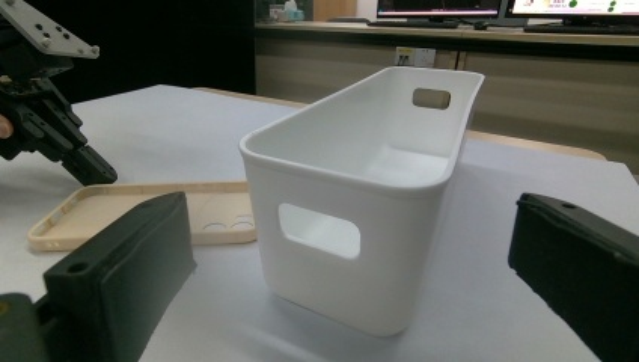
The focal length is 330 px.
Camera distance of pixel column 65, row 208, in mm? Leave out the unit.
273
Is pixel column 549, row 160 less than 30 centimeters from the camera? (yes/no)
No
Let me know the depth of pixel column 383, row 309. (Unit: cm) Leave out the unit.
15.7
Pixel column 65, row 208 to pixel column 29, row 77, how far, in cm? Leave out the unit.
10.9
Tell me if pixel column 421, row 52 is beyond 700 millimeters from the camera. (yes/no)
Yes
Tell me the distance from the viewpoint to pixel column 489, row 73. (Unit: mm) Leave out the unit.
1341
